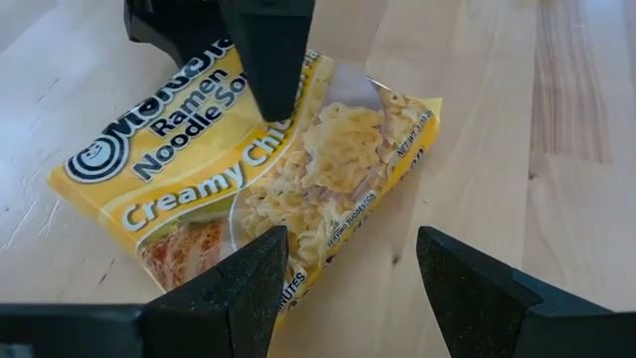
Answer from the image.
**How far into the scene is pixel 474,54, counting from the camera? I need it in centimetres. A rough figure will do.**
19 cm

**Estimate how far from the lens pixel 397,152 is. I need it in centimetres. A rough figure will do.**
13 cm

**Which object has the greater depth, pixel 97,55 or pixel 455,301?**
Pixel 97,55

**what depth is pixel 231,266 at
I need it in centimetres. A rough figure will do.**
7 cm

